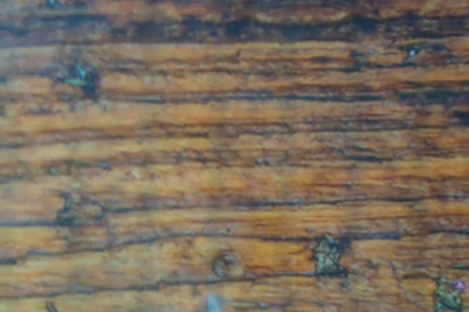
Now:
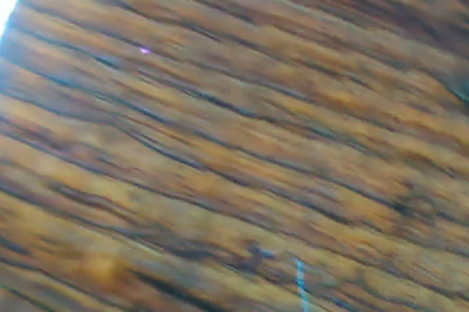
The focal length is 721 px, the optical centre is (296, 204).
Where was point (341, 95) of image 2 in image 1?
out of view
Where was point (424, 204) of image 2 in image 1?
[89, 206]
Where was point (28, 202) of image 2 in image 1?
out of view
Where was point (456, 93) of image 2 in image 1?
[68, 81]
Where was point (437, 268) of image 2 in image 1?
[130, 265]
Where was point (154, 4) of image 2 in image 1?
out of view
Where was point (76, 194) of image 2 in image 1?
out of view
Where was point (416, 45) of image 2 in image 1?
[4, 49]
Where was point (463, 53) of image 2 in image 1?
[56, 38]
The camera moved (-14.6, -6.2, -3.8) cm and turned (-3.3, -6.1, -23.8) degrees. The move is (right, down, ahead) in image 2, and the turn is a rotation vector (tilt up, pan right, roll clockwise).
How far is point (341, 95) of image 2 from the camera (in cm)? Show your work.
Match in image 1: out of view, so can't triangulate
Depth ≈ 46.7 cm
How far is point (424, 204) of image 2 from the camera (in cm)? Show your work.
Match in image 1: (89, 206)
Lens distortion: small
Without the rotation = (89, 206) rotated by (3.3, 6.1, 23.8) degrees = (192, 99)
Shift in x = 192 − 424 = -232 px
Pixels from centre = 192 − 296 = -104 px
Depth = (focal length × move right − pixels from centre × move ahead) / shift = (721 × (-14.6) − (-104) × (-3.8)) / (-232) = (-10526.6 − 395.2) / (-232) = -10921.8 / (-232) = 47.1 cm
